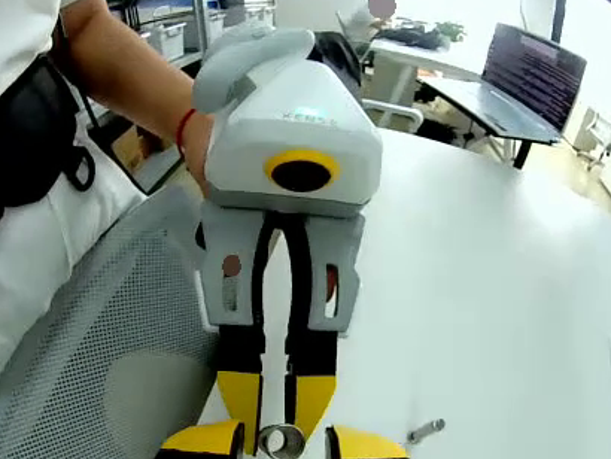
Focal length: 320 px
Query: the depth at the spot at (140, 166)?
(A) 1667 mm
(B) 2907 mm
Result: (A) 1667 mm
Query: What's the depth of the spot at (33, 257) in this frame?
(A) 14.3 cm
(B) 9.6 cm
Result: (A) 14.3 cm
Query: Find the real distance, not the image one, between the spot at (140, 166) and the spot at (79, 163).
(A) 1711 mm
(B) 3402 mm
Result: (A) 1711 mm
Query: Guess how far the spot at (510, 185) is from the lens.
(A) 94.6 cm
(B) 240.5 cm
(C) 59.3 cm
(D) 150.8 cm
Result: (C) 59.3 cm
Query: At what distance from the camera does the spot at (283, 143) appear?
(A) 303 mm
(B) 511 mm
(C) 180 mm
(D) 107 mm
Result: (D) 107 mm
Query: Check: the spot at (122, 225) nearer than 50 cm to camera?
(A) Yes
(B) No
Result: (A) Yes
